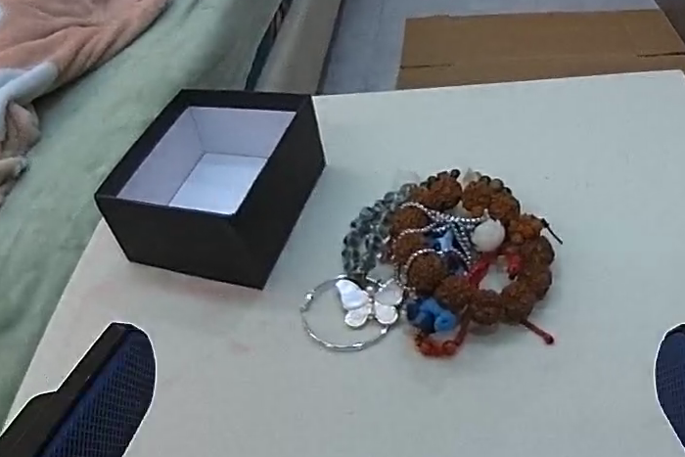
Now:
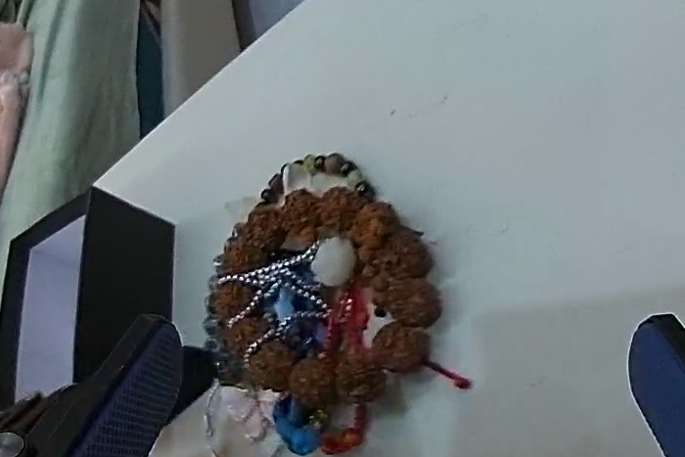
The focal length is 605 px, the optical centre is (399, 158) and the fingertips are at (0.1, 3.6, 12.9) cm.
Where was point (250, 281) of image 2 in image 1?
[430, 215]
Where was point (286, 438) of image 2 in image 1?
[417, 322]
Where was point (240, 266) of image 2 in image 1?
[426, 203]
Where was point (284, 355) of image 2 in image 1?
[441, 268]
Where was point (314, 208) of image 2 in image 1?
[491, 197]
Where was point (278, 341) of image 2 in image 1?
[438, 258]
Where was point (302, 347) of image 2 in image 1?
[452, 270]
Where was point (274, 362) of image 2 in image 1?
[435, 267]
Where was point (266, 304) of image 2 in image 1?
[434, 234]
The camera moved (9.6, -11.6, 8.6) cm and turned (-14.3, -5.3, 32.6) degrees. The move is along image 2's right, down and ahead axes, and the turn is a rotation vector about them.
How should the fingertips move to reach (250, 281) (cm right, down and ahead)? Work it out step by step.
Match in image 1: (430, 215)
Lens distortion: small
With the camera's turn undone = (430, 215) rotated by (14.3, 5.3, -32.6) degrees = (468, 29)
Parallax in y = 29 - 281 = -252 px
Pixels from centre = 29 - 158 = -129 px
Depth = (focal length * move down - pixels from centre * move ahead) / parallax = (605 * (-11.6) - (-129) * 8.6) / (-252) = (-7018 - (-1109.4)) / (-252) = -5908.6 / (-252) = 23.4 cm
Right of the camera ~ -6.0 cm
Down from the camera ~ 4.9 cm
From the fingertips = (right, down, depth) - fingertips = (-6.0, 4.9, 23.4) - (0.1, 3.6, 12.9) = (-6.1, 1.3, 10.5) cm
Would closing now pinch that exact spot? no
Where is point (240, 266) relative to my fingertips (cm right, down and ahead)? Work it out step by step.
Match in image 1: (426, 203)
Lens distortion: small
With the camera's turn undone = (426, 203) rotated by (14.3, 5.3, -32.6) degrees = (458, 20)
Parallax in y = 20 - 266 = -246 px
Pixels from centre = 20 - 158 = -138 px
Depth = (focal length * move down - pixels from centre * move ahead) / parallax = (605 * (-11.6) - (-138) * 8.6) / (-246) = (-7018 - (-1186.8)) / (-246) = -5831.2 / (-246) = 23.7 cm
Right of the camera ~ -6.5 cm
Down from the camera ~ 4.4 cm
From the fingertips = (right, down, depth) - fingertips = (-6.5, 4.4, 23.7) - (0.1, 3.6, 12.9) = (-6.6, 0.8, 10.8) cm
Would closing now pinch that exact spot? no
